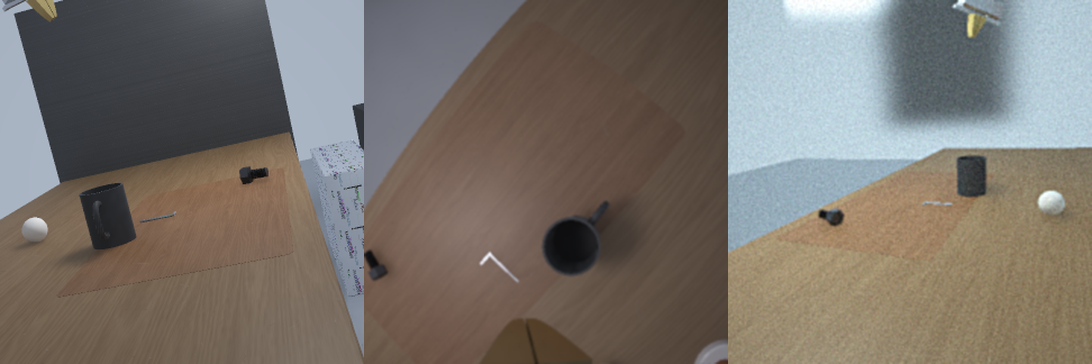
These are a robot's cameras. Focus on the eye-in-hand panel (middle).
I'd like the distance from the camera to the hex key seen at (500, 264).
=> Around 50.1cm.
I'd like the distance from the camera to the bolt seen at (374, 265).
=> Around 51.7cm.
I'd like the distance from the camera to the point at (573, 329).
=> Around 47.9cm.
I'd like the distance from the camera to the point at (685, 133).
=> Around 47.7cm.
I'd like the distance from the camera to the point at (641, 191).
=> Around 48.1cm.
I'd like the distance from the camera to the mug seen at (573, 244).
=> Around 48.6cm.
